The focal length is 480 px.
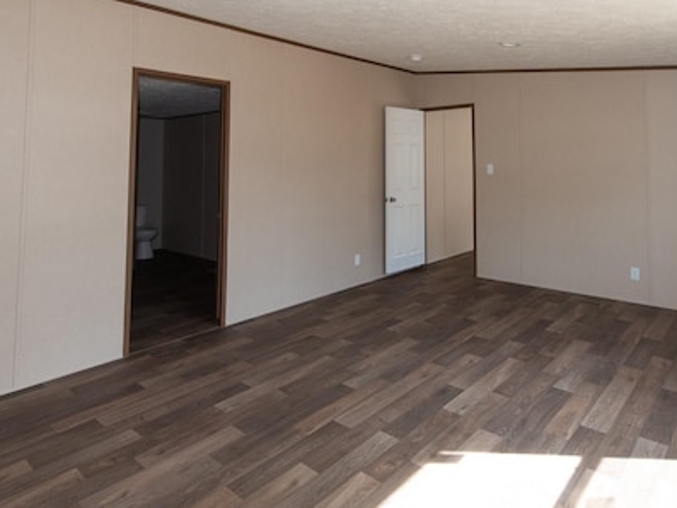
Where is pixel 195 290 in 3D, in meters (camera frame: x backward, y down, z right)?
(-5.68, 0.44, -1.64)

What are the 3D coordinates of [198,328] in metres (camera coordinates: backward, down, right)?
(-4.29, 0.66, -1.21)

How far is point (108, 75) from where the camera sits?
3.48 meters

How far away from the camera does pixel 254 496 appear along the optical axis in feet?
6.68

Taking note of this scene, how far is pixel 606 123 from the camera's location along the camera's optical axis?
489 centimetres

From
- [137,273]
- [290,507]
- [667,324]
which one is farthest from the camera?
[137,273]

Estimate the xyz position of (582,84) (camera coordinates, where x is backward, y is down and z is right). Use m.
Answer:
(-5.02, -1.78, 2.59)

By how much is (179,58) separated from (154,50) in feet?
0.67

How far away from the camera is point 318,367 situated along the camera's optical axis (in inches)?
134

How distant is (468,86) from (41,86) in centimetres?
449

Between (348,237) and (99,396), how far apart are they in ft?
10.2

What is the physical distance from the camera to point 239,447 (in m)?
2.42

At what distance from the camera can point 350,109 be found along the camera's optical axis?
5422 mm

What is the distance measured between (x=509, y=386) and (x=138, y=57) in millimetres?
3442

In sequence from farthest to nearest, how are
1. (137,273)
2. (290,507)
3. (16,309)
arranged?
(137,273)
(16,309)
(290,507)

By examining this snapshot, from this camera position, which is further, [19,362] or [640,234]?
[640,234]

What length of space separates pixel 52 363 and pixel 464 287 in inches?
161

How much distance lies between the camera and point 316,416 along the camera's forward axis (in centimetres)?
271

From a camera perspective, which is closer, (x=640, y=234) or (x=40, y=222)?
(x=40, y=222)

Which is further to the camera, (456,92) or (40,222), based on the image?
(456,92)

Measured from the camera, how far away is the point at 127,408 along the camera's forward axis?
2.88 m

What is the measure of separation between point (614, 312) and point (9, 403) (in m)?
4.90

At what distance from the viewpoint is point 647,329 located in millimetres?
4005
